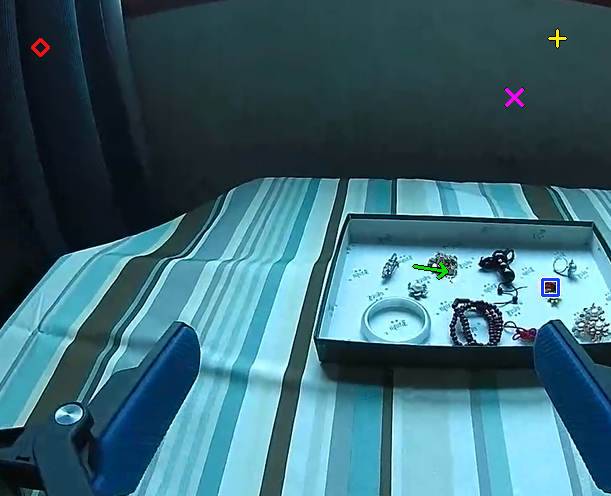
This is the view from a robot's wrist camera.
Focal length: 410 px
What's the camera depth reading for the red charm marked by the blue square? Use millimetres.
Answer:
402 millimetres
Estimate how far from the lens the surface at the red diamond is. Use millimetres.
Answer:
626 millimetres
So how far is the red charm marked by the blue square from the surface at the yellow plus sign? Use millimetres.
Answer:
595 millimetres
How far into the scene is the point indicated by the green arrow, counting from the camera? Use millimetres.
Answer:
460 millimetres
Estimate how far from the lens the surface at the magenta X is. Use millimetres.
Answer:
755 millimetres
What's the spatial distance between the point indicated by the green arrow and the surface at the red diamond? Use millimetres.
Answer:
831 millimetres
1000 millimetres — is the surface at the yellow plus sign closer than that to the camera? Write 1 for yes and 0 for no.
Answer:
1
